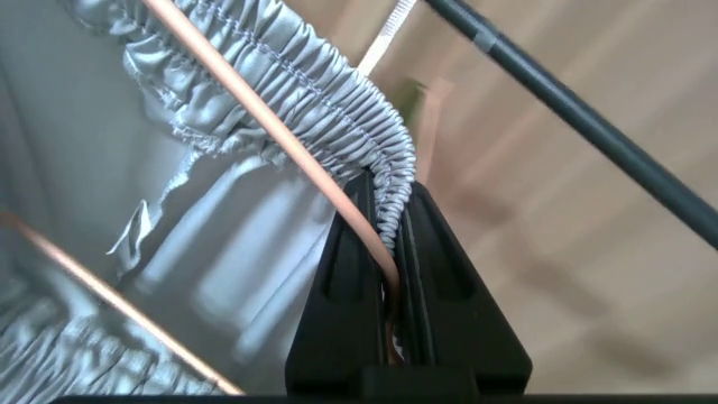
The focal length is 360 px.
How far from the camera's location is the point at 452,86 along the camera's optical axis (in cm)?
51.3

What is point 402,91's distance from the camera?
55.1cm

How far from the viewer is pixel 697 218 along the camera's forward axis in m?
0.259

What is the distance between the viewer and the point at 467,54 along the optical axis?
1.587 feet

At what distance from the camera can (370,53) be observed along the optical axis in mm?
543

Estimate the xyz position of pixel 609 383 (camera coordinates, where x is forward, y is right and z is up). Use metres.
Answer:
(0.658, 0.462, -0.328)

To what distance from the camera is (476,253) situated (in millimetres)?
637

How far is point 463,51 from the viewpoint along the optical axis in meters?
0.483

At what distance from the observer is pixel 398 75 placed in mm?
541

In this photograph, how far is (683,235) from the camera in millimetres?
478
